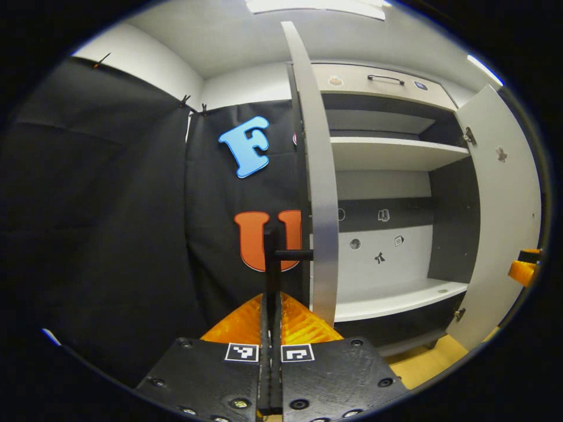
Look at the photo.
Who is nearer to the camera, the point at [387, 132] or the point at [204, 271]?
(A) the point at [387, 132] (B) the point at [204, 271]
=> A
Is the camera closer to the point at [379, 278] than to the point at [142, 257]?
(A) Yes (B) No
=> B
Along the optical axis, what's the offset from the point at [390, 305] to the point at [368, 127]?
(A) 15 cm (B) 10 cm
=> A
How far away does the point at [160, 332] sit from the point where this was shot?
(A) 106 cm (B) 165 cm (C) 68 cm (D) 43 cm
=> D
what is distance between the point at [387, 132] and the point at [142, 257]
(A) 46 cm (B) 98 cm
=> B
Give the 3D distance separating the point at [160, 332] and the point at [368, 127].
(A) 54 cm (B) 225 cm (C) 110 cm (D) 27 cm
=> C
